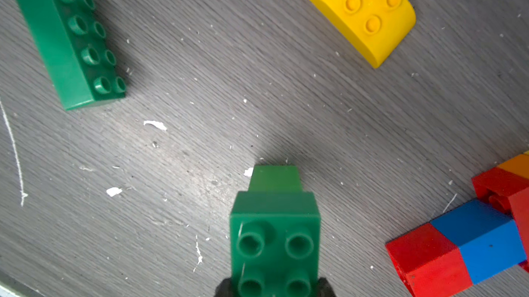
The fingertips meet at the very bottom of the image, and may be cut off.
L/R offset from the jaws to the green lego brick at <55, 7>: left by 11.7 cm
the green lego brick at <55, 7> forward separation from the jaw tips along the gripper's pointing direction: 8.3 cm
in-hand camera vertical offset from the tool axis to the green lego brick at <55, 7>: up by 9.1 cm
